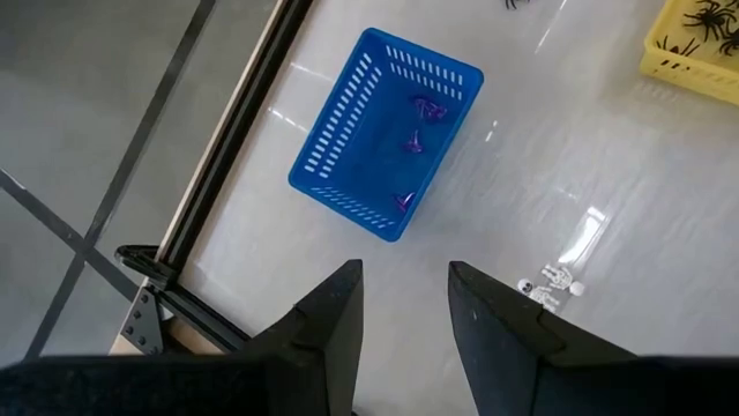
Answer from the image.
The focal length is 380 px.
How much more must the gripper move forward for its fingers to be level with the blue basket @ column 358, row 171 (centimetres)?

26.2 centimeters

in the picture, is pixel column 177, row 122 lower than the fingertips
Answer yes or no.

no

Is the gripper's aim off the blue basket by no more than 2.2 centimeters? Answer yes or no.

no

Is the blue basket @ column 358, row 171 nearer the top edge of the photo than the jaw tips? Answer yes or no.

yes

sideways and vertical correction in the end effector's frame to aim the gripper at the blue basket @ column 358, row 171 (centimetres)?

left 2.5 centimeters / down 3.3 centimeters

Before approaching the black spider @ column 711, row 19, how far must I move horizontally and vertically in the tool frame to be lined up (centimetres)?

right 25.5 centimeters / up 9.8 centimeters

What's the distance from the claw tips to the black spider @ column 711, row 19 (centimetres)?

35.7 centimeters

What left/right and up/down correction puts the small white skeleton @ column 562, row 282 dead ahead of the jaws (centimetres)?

right 14.7 centimeters / down 10.5 centimeters

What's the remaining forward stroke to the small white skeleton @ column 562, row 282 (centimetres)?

17.4 centimeters

